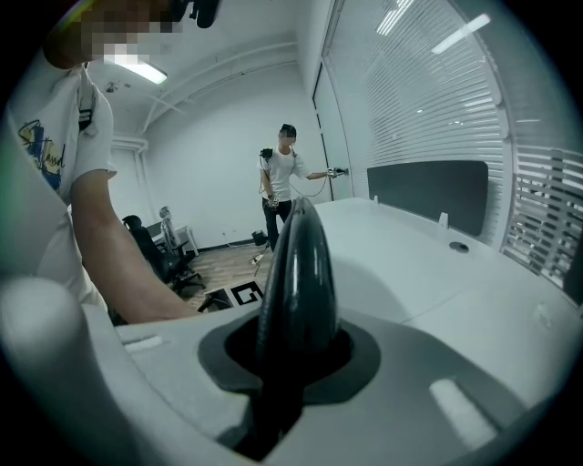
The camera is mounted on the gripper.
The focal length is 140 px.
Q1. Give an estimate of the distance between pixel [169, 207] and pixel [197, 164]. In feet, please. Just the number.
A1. 4.1

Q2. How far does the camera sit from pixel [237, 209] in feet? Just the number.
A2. 8.4

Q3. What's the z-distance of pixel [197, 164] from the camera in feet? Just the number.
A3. 7.4

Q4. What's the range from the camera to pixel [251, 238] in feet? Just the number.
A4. 9.0

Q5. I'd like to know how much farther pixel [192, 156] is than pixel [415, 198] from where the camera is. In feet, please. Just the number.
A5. 5.6

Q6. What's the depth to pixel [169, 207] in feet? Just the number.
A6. 8.3

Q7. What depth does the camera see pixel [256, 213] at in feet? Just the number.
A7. 8.5

